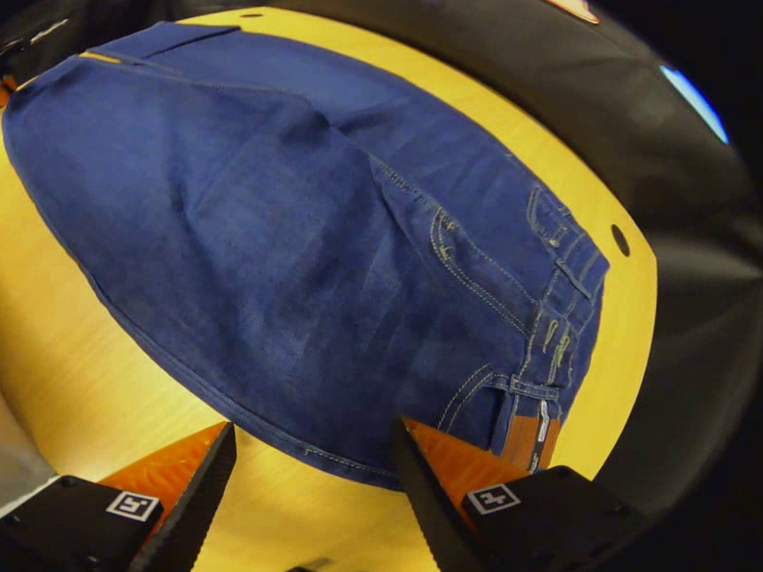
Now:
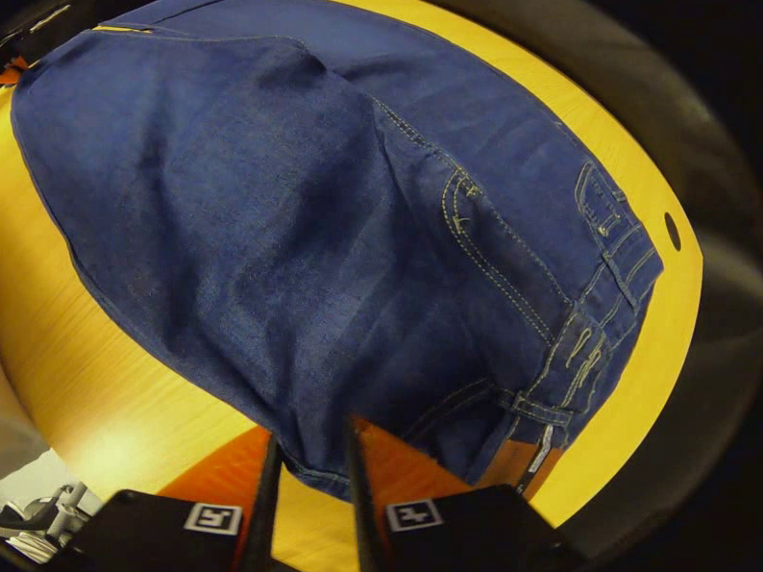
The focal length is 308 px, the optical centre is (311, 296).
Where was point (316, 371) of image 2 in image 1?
[349, 380]
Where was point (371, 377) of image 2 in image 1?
[399, 373]
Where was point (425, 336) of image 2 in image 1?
[434, 337]
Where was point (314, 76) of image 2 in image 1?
[321, 132]
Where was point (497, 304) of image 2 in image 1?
[482, 307]
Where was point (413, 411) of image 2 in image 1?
[436, 398]
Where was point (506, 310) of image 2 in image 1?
[490, 312]
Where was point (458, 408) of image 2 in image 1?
[469, 391]
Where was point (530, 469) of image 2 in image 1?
[539, 439]
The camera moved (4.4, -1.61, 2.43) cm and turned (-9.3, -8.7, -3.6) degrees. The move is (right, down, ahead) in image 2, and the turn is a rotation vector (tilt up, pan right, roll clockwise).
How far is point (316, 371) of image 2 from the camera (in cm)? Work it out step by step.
Match in image 1: (349, 380)
Lens distortion: too large to triangulate
Depth ~ 13.9 cm
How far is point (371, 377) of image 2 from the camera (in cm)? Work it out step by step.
Match in image 1: (399, 373)
Lens distortion: too large to triangulate
Depth ~ 13.7 cm
